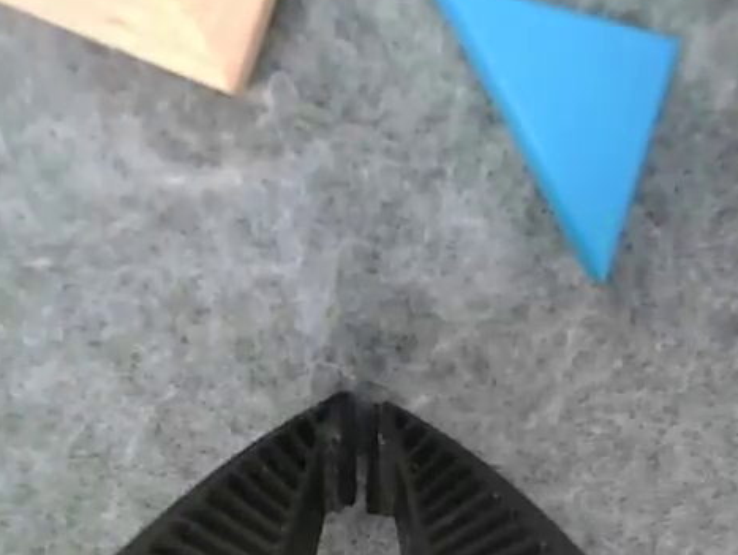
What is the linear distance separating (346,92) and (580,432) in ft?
0.221

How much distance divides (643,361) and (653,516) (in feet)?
0.099

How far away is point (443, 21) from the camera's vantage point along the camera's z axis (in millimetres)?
103

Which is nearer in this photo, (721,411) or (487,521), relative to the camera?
(487,521)

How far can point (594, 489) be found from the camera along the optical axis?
122 mm

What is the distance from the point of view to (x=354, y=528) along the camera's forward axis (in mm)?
121

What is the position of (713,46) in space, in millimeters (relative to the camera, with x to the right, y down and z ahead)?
(51, -34, 104)

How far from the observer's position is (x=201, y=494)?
0.318 ft

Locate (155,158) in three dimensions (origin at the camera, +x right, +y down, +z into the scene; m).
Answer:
(-0.031, -0.017, 0.107)

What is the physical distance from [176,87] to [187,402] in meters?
0.049

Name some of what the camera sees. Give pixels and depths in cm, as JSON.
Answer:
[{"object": "light blue triangle", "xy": [561, 84], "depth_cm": 9.6}]

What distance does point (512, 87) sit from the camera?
3.81 inches

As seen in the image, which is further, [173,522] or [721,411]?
[721,411]

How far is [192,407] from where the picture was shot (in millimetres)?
117

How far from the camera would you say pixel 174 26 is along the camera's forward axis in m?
0.096

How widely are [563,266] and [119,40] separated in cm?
7.1

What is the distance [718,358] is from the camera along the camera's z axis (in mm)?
116
